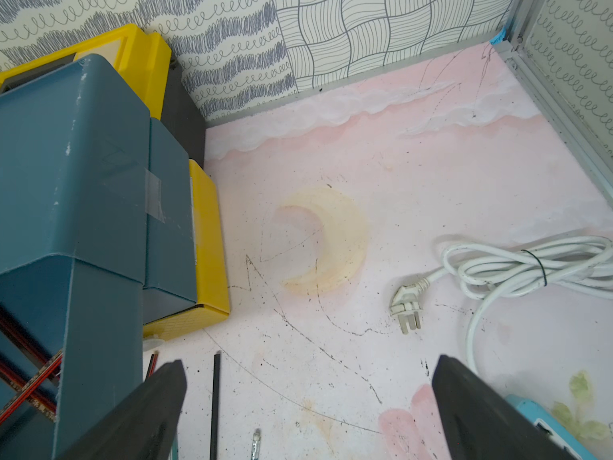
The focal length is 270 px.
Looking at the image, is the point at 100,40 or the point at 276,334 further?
the point at 100,40

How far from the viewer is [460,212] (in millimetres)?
344

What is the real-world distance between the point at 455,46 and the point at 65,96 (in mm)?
573

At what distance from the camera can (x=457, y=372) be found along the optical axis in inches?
3.35

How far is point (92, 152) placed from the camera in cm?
20.6

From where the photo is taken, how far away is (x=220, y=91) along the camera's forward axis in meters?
0.502

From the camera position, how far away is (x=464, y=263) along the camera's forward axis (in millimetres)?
296

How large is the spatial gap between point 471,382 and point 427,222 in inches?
11.61

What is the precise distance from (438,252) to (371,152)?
17.2cm

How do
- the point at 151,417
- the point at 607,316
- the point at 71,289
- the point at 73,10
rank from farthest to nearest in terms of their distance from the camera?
the point at 73,10 > the point at 607,316 > the point at 71,289 > the point at 151,417

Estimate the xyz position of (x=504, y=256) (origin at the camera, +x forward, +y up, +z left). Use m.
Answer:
(0.290, -0.026, -0.213)

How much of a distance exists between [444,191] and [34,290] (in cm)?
45.7

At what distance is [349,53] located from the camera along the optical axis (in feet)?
1.551

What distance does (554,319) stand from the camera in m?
0.278

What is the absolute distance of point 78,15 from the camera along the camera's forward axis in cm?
37.4

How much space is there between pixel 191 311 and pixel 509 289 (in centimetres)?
33.8

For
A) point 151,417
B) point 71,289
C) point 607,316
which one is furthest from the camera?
point 607,316

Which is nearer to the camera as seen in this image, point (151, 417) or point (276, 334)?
point (151, 417)

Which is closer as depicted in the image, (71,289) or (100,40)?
(71,289)

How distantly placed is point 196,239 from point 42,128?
0.161 m

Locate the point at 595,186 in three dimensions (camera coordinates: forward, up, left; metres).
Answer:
(0.320, 0.049, -0.346)

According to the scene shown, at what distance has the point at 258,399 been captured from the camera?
313mm

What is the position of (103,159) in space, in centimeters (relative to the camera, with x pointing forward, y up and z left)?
(21.5, 5.4, 16.4)
